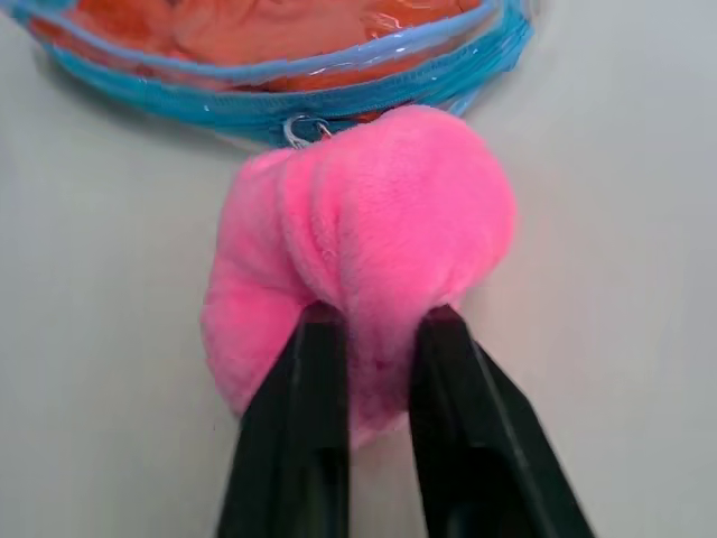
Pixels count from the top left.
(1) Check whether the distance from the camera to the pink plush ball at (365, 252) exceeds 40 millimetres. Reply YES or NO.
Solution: YES
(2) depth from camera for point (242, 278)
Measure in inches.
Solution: Estimated at 3.9 inches.
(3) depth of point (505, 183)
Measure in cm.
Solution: Its depth is about 10.0 centimetres.
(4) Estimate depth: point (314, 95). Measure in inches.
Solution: Approximately 6.2 inches.
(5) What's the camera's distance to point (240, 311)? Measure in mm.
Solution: Point (240, 311) sits about 96 millimetres away.
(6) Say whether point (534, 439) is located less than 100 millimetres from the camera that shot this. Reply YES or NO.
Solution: YES
